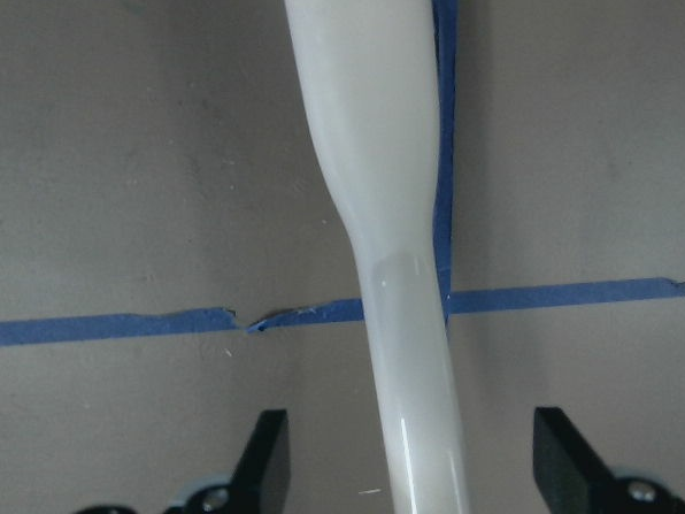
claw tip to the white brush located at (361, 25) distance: 11.7 cm
